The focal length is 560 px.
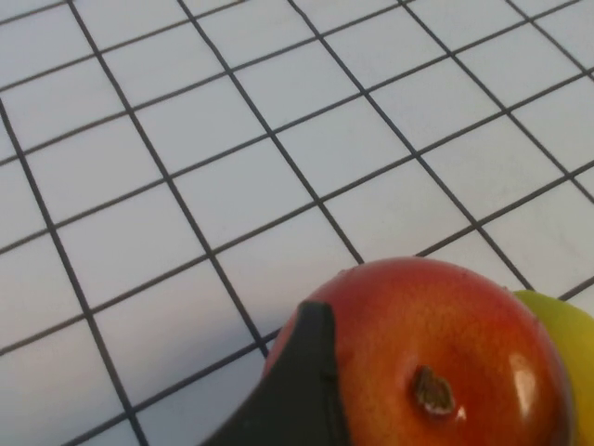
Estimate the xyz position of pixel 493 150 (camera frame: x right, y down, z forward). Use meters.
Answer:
(0.082, -0.033, 0.232)

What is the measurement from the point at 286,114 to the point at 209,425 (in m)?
0.130

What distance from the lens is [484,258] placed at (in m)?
0.209

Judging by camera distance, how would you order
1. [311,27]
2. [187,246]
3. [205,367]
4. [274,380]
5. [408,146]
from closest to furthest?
[274,380] → [205,367] → [187,246] → [408,146] → [311,27]

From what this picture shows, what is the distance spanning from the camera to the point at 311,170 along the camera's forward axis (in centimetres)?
22.8

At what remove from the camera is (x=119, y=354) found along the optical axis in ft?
0.638

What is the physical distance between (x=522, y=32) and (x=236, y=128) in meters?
0.142

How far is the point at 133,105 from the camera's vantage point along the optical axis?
246 millimetres

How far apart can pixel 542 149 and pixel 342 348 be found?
6.38 inches

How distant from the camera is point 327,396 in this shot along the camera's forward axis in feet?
0.283

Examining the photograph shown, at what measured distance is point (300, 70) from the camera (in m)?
0.254

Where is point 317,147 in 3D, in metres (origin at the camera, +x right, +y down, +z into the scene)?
(0.010, -0.035, 0.234)

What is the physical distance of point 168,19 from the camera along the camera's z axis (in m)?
0.270

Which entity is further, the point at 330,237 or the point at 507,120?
the point at 507,120

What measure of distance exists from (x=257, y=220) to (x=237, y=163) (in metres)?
0.029

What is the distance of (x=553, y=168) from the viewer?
0.745ft

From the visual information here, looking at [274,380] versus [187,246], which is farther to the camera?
[187,246]

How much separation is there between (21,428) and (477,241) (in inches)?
6.75

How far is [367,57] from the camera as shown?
0.257m

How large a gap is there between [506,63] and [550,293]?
0.363 ft

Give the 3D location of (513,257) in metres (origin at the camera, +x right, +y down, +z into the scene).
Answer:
(0.082, 0.010, 0.209)

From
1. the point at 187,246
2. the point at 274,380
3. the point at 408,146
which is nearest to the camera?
the point at 274,380

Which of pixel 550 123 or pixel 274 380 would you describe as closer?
pixel 274 380
